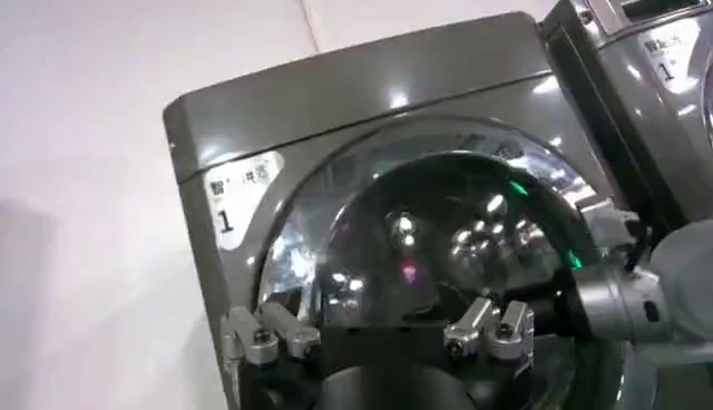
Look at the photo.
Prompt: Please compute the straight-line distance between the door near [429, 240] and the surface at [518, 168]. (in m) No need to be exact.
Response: 0.17

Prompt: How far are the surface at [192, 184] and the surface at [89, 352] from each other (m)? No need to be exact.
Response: 0.77

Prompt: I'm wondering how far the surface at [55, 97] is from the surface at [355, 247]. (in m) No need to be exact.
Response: 1.18

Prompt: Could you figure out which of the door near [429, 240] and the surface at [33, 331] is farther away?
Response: surface at [33, 331]

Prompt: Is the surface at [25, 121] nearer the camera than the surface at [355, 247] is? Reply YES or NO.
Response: NO

